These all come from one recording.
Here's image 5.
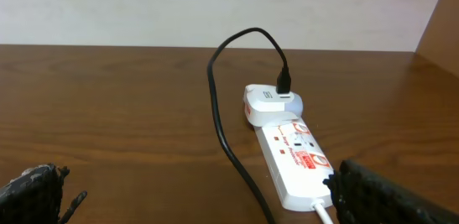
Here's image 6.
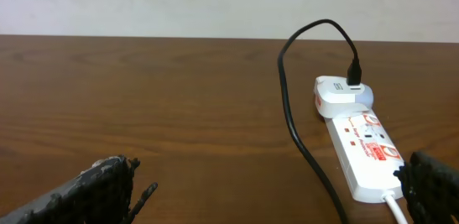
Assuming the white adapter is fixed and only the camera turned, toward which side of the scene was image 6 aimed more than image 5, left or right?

Left.

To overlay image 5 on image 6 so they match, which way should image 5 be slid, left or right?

Right.

